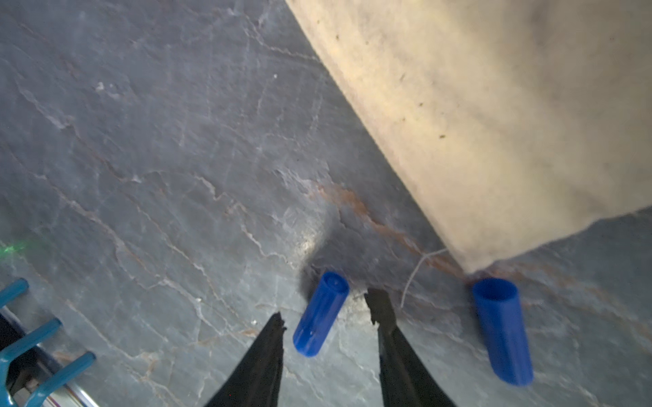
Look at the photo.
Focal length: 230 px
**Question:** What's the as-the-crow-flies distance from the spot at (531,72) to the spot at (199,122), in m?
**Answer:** 0.124 metres

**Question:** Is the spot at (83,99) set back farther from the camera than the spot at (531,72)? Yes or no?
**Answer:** yes

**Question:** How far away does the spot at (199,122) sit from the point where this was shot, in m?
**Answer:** 0.103 metres

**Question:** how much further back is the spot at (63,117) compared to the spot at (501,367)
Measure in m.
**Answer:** 0.035 metres

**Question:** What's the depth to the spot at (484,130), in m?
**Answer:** 0.073 metres

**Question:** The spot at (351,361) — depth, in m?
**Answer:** 0.112 metres

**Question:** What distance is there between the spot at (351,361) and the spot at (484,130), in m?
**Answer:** 0.110 metres

